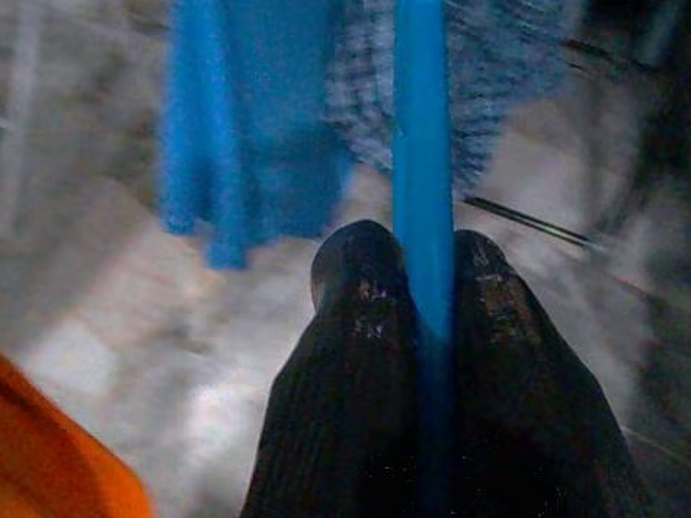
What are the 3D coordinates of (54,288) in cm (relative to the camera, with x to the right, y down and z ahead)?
(-43.5, 4.4, 90.5)

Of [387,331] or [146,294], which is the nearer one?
[387,331]

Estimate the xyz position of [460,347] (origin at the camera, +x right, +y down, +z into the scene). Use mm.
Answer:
(14, 11, 71)

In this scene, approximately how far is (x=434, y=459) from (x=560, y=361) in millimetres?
18

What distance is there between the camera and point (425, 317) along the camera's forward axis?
74 mm

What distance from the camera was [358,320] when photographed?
68 mm

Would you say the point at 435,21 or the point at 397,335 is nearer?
the point at 397,335

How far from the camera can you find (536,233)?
1.09 metres

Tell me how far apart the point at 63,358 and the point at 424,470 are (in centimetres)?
88.0

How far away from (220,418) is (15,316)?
1.105 ft

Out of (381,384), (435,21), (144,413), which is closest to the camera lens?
(381,384)

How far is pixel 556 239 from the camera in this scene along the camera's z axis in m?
1.09

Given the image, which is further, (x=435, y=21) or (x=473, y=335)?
(x=435, y=21)

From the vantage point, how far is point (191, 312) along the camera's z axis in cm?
91.0

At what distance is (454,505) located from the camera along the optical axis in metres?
0.07

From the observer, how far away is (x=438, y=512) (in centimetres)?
6.7

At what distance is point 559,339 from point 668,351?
3.360 feet

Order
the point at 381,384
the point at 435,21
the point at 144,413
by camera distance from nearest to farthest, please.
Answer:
1. the point at 381,384
2. the point at 435,21
3. the point at 144,413

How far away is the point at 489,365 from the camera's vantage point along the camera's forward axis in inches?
2.55

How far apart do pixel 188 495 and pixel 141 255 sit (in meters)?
0.39

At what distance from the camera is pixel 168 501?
0.74 metres

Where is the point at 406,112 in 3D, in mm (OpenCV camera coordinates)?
(10, -23, 93)
